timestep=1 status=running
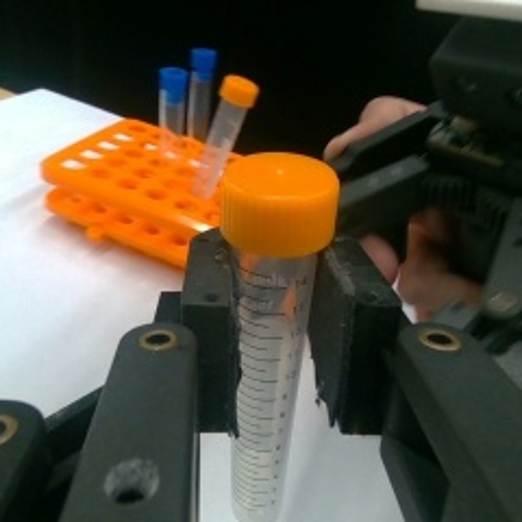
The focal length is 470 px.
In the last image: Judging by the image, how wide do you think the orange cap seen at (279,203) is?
0.022 m

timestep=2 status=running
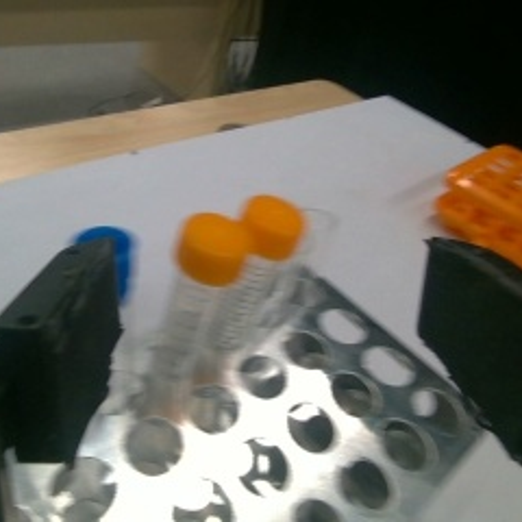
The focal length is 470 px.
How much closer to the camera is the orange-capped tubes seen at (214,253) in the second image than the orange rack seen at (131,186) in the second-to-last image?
0.204 m

